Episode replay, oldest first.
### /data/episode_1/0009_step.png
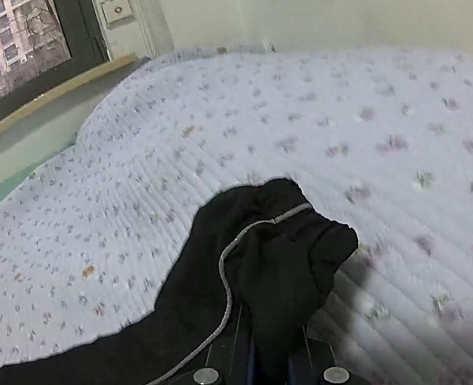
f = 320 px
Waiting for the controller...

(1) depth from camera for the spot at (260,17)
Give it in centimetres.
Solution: 64.6cm
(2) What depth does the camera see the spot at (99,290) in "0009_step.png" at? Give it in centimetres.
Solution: 37.0cm
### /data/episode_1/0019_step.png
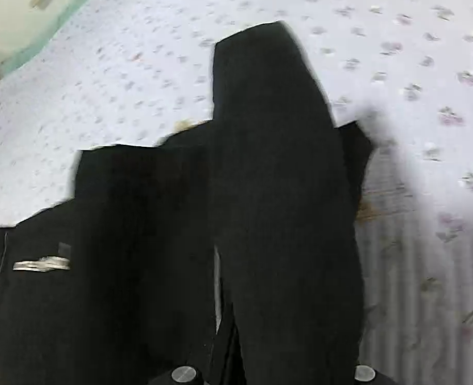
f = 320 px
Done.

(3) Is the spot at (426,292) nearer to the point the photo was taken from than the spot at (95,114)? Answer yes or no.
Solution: yes
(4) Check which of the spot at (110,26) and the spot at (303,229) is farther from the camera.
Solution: the spot at (110,26)
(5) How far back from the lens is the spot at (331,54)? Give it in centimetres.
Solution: 24.5cm
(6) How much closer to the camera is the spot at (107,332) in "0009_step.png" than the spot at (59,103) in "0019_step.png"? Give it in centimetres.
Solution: 32.2cm
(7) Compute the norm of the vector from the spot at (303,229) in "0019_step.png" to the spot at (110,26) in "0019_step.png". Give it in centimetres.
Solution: 73.1cm
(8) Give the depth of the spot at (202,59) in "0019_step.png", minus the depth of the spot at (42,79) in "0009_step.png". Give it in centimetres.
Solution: -45.7cm
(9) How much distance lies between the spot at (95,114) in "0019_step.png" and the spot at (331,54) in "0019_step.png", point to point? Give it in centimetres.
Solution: 39.9cm
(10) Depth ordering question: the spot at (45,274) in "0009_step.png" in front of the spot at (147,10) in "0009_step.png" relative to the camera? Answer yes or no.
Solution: yes
